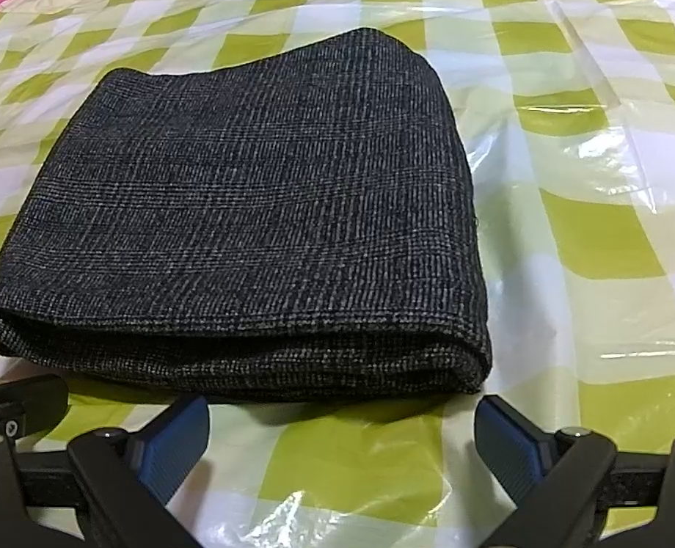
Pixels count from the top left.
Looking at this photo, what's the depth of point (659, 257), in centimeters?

Depth: 22.4 centimeters.

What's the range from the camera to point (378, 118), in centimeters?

It's 26.4 centimeters away.

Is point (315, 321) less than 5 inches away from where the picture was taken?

no

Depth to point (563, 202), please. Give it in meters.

The depth is 0.256 meters.

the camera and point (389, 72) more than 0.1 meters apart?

yes

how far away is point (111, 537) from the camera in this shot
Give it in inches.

It's about 2.4 inches away.

